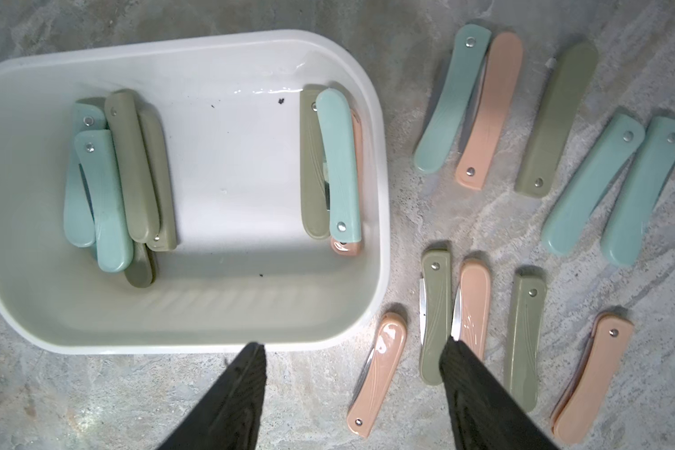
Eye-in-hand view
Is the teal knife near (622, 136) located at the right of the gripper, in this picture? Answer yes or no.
yes
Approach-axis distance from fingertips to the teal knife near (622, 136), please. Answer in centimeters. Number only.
13.4
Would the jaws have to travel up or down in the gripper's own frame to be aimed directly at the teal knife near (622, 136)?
up
